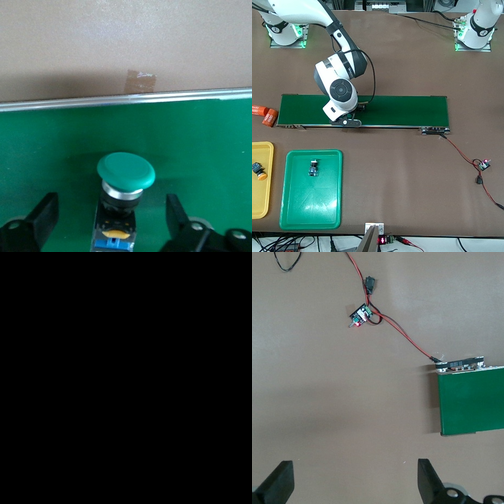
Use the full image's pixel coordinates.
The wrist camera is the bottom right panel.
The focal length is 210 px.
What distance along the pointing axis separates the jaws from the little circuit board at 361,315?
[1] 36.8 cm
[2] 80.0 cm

1

